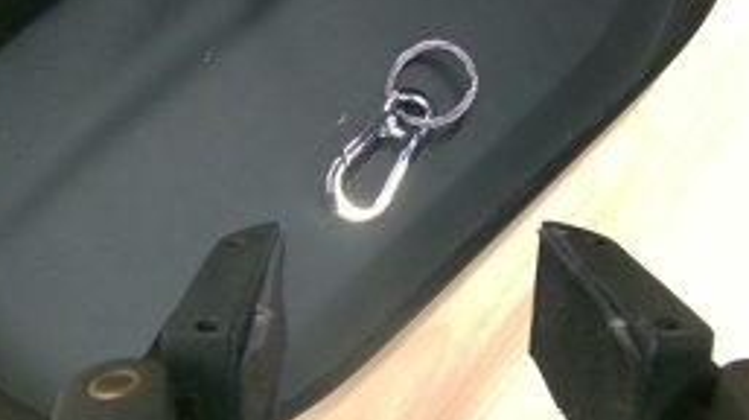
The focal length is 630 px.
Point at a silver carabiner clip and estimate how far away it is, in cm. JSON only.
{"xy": [406, 123], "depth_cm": 21.1}
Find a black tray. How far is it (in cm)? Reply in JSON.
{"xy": [123, 91], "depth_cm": 20.3}
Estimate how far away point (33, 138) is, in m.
0.197
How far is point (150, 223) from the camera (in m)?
0.198
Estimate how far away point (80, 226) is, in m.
0.195
